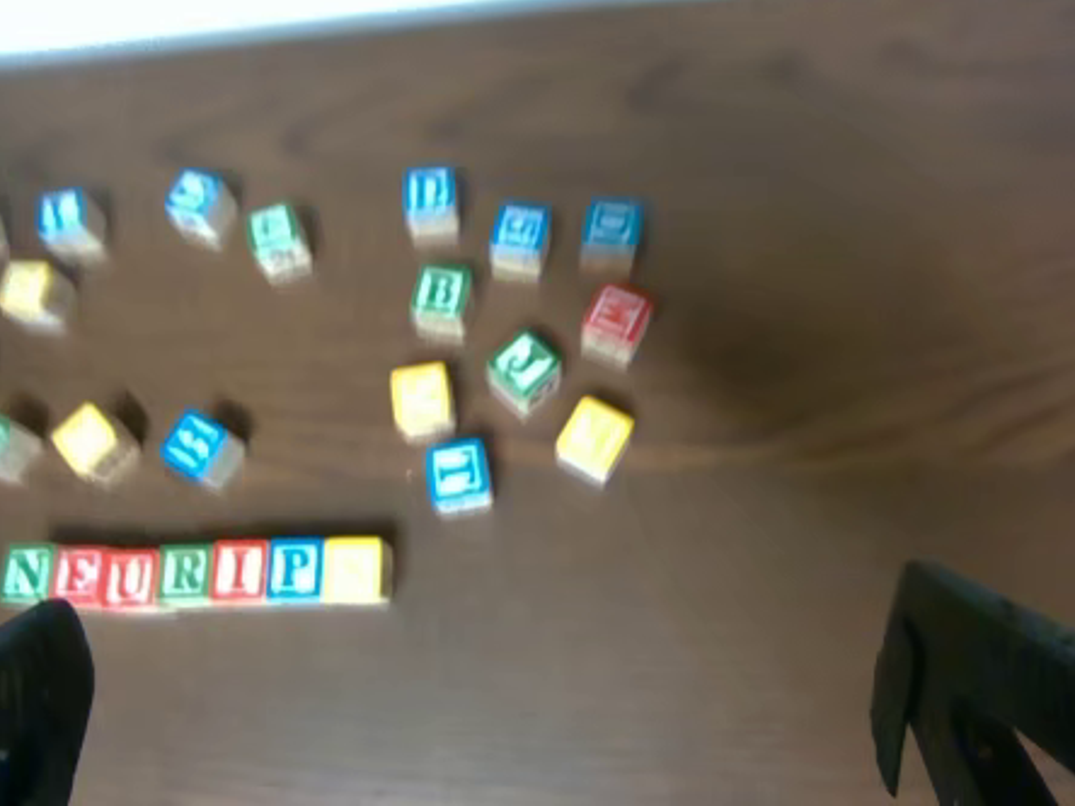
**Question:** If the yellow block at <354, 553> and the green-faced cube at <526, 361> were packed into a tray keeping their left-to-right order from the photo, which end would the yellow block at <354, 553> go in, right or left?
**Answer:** Left.

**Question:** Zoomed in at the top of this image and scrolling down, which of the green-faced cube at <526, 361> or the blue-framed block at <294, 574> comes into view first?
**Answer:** The green-faced cube.

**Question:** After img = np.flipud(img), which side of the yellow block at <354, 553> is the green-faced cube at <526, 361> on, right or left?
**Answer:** Right.

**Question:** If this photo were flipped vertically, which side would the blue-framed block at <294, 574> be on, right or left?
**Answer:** Left.

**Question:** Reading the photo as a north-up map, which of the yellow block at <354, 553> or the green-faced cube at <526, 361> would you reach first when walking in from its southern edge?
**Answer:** The yellow block.

